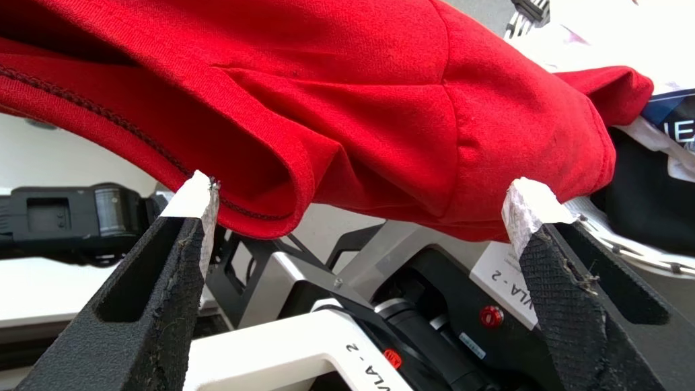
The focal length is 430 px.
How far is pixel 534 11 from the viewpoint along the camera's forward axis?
0.475 m

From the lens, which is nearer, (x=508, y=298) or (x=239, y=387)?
(x=239, y=387)

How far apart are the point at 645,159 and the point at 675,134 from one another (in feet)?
0.156

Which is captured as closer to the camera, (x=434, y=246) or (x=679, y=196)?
(x=679, y=196)

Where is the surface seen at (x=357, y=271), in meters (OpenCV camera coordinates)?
(0.014, 0.125, 0.718)

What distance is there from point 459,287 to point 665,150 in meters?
0.293

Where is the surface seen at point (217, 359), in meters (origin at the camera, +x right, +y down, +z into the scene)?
(-0.100, 0.125, 0.324)

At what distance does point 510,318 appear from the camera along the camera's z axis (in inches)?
21.67

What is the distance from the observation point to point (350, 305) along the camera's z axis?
464 mm

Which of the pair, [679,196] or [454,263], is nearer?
[679,196]

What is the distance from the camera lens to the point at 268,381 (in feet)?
1.161

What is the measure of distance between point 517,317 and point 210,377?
0.387 meters

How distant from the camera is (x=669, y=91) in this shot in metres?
0.366

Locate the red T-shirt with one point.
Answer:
[366, 118]

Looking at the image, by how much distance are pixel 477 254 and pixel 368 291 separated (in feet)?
0.638

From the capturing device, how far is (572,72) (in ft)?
1.266

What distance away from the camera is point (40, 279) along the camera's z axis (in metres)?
1.092

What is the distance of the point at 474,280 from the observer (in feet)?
1.911
